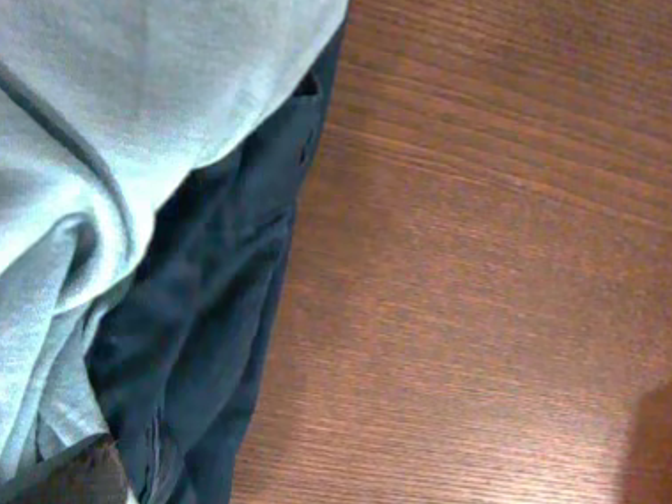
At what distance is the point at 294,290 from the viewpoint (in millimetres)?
220

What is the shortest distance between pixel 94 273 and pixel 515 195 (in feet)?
0.491

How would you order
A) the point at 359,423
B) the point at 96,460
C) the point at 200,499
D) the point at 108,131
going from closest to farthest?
the point at 96,460 → the point at 108,131 → the point at 200,499 → the point at 359,423

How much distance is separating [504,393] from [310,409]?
0.078m

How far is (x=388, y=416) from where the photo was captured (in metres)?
0.227

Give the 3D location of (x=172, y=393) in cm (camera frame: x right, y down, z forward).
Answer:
(-4.9, 4.4, 18.3)

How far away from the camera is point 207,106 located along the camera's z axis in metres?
0.135

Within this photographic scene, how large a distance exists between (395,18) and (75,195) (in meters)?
0.132

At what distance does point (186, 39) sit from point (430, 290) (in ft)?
0.428

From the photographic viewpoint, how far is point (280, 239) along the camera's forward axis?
18.7 centimetres

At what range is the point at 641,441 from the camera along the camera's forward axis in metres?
0.231

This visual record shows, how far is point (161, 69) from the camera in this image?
0.421ft

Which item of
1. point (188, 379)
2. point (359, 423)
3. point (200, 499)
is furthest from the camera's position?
point (359, 423)

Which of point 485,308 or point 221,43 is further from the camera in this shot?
point 485,308

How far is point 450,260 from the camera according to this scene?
220 mm

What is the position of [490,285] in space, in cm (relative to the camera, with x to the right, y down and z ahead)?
(6.1, 1.3, 22.2)

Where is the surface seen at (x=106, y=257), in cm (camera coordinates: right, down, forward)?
(-5.3, 0.1, 14.1)

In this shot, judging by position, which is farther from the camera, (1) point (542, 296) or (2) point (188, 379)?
(1) point (542, 296)

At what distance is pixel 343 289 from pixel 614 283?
110 millimetres

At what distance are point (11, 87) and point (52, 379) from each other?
0.221ft

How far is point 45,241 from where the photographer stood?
139mm

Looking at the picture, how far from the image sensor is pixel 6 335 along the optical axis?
0.450ft
